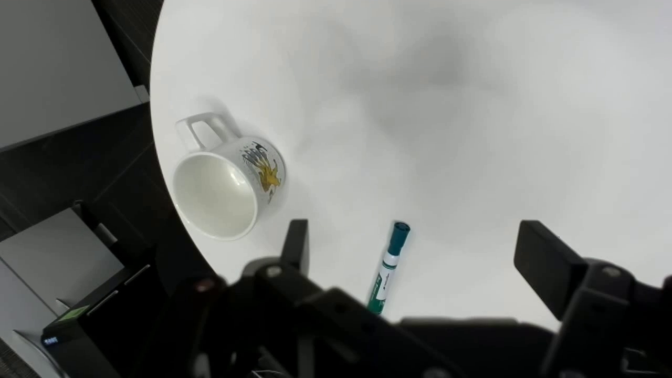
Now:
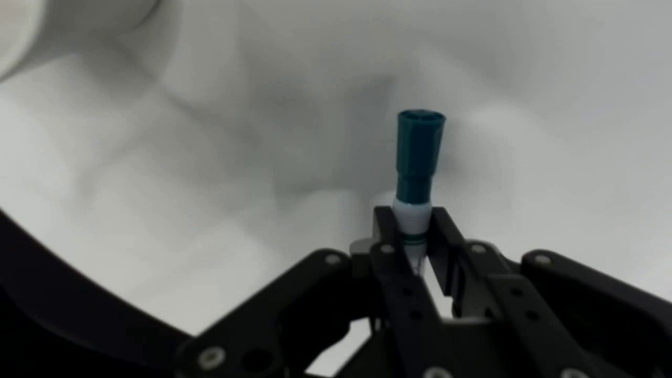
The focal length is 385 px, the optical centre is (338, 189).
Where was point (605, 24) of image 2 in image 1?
[452, 218]
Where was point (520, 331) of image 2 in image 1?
on the gripper
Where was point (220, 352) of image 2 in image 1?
on the gripper
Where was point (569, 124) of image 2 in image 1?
[444, 254]
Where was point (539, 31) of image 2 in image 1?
[425, 217]
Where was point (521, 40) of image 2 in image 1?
[418, 219]
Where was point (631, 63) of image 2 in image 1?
[467, 234]
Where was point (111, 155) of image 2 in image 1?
[247, 237]
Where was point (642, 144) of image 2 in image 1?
[480, 268]
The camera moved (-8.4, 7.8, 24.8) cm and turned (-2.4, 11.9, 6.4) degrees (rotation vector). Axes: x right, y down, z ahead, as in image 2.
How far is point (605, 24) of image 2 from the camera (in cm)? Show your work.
In image 1: (452, 218)
Lens distortion: small
Corrected for the turn = (452, 218) rotated by (2.4, -11.9, -6.4) degrees = (370, 193)
Parallax in x = 370 − 605 = -235 px
Pixels from centre = 370 − 338 = 32 px
Depth = (focal length × move right − pixels from centre × move ahead) ÷ parallax = (385 × (-8.4) − 32 × 24.8) ÷ (-235) = (-3234 − 793.6) ÷ (-235) = -4027.6 ÷ (-235) = 17.1 cm
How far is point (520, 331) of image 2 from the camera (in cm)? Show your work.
In image 1: it moves with the camera, so can't triangulate
Depth ≈ 8.3 cm
